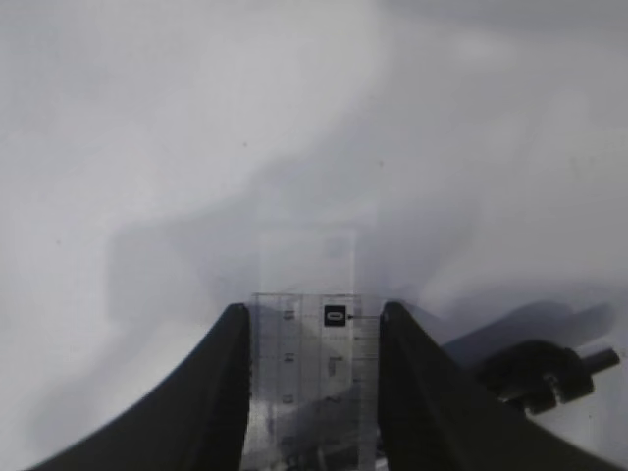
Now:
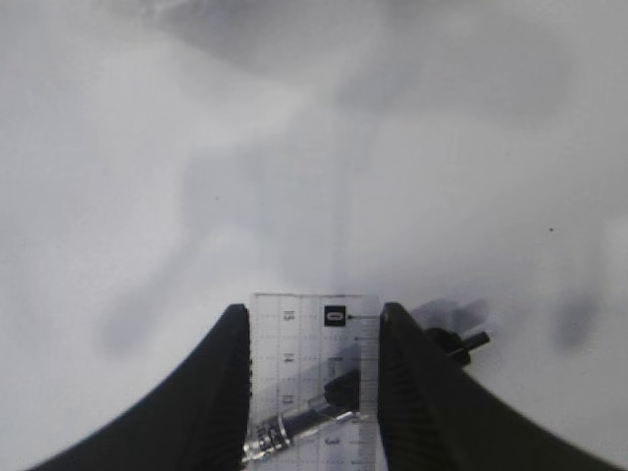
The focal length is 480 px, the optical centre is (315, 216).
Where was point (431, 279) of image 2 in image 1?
[537, 271]
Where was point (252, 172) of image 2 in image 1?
[294, 110]
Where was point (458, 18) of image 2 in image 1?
out of view
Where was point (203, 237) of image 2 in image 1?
[222, 200]
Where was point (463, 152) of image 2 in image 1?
[598, 92]
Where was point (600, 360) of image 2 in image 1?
out of view
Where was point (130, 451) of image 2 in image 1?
on the gripper
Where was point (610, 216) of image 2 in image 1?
out of view
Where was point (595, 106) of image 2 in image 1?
out of view
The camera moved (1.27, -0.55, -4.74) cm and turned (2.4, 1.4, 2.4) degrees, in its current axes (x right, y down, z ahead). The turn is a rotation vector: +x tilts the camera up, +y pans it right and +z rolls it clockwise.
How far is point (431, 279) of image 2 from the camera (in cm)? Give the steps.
Same point in image 1: (537, 271)
Lens distortion: small
With the camera's turn undone = (537, 271) rotated by (-2.4, -1.4, -2.4) degrees = (527, 282)
Parallax in x = 527 − 431 = 96 px
Pixels from centre = 527 − 315 = 212 px
Depth = (focal length × move right − pixels from centre × move ahead) ÷ parallax = (480 × 1.27 − 212 × (-4.74)) ÷ 96 = (609.6 − (-1004.88)) ÷ 96 = 1614.48 ÷ 96 = 16.8 cm
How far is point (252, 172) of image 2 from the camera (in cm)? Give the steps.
Same point in image 1: (294, 110)
Lens distortion: small
With the camera's turn undone = (294, 110) rotated by (-2.4, -1.4, -2.4) degrees = (278, 132)
Parallax in y = 132 − 172 = -40 px
Pixels from centre = 132 − 216 = -84 px
Depth = (focal length × move down − pixels from centre × move ahead) ÷ parallax = (480 × (-0.55) − (-84) × (-4.74)) ÷ (-40) = (-264 − 398.16) ÷ (-40) = -662.16 ÷ (-40) = 16.6 cm
